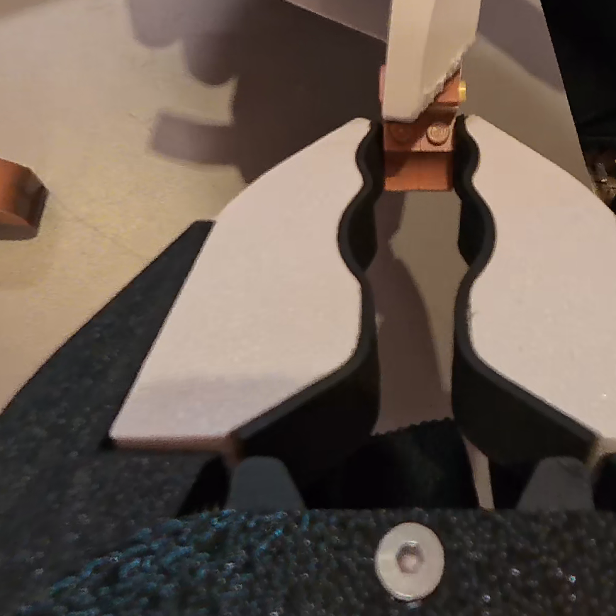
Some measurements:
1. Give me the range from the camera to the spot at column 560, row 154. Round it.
About 26 cm from the camera.
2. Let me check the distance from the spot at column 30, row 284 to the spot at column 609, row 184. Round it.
It comes to 27 cm.
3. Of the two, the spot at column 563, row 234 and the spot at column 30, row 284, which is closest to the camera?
The spot at column 563, row 234 is closer to the camera.
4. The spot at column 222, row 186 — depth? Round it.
I'd estimate 23 cm.
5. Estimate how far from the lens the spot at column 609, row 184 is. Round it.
It's roughly 28 cm from the lens.
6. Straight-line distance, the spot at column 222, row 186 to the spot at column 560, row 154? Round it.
About 16 cm.
